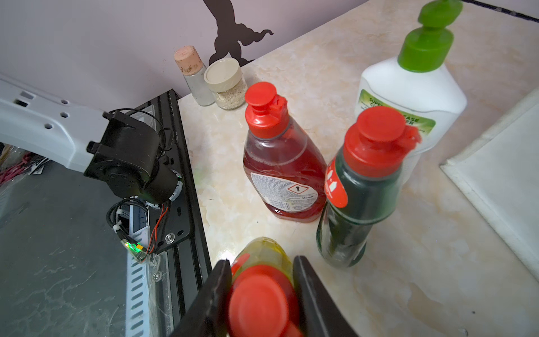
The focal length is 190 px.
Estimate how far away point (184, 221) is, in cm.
31.3
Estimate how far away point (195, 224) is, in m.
0.316
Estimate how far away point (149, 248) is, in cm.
29.8
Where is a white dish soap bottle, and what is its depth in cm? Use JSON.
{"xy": [410, 83], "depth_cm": 15.8}
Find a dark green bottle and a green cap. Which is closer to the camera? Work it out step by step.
Dark green bottle: pixel (363, 184), depth ≈ 10.7 cm
Green cap: pixel (427, 43), depth ≈ 13.8 cm
Depths: 10.7 < 13.8
Closer: dark green bottle
